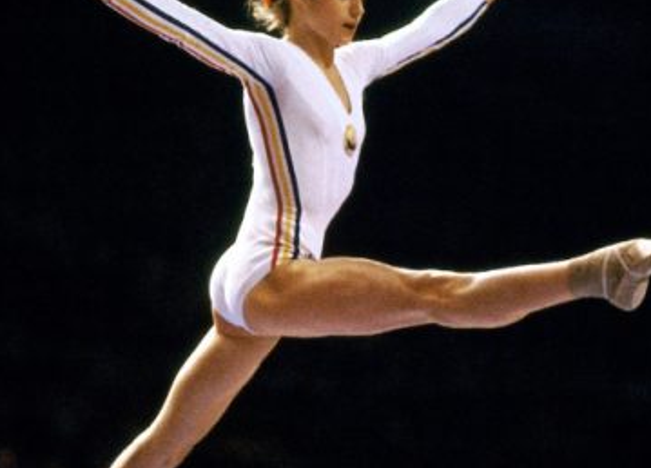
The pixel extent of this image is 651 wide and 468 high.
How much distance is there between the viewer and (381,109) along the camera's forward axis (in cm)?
1779

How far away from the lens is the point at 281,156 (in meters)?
6.94

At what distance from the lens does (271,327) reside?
6.61m

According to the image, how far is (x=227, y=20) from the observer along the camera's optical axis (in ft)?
52.9

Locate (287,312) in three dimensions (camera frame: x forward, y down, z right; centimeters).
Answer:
(654, 17, -8)

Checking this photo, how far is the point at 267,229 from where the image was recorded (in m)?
6.87

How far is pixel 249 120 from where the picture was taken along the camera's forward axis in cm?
722

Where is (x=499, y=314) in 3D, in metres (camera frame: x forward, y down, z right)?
(6.26, 0.17, 0.36)

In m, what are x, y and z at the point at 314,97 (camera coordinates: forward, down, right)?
(6.91, -0.31, -0.02)

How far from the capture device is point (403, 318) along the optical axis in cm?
647

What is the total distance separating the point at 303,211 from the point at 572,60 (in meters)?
10.5

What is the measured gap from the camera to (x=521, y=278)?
6256 millimetres

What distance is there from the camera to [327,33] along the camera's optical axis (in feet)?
23.4
